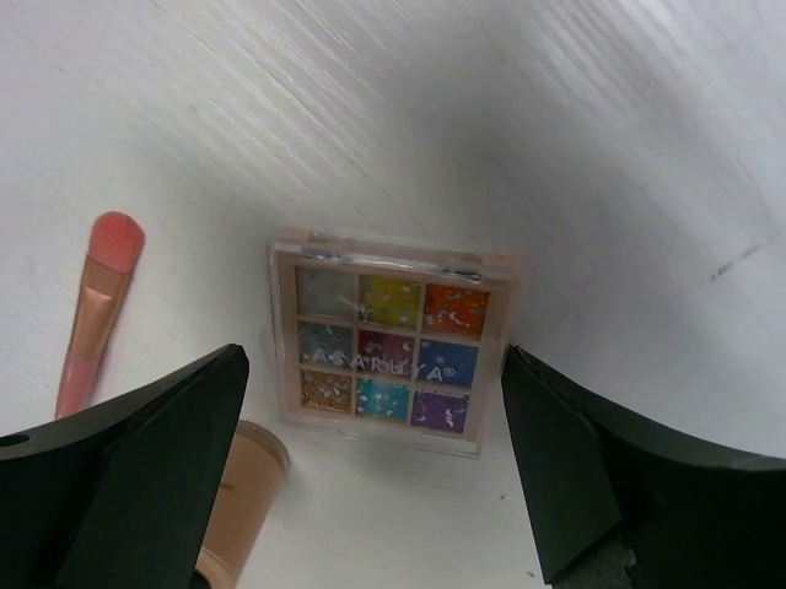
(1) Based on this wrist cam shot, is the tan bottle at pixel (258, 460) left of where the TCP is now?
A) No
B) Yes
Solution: B
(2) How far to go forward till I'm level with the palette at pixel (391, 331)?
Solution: 0.007 m
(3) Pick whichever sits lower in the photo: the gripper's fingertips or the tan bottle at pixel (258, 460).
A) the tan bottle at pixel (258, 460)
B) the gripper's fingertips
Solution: A
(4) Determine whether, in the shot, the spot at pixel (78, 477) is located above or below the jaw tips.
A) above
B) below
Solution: B
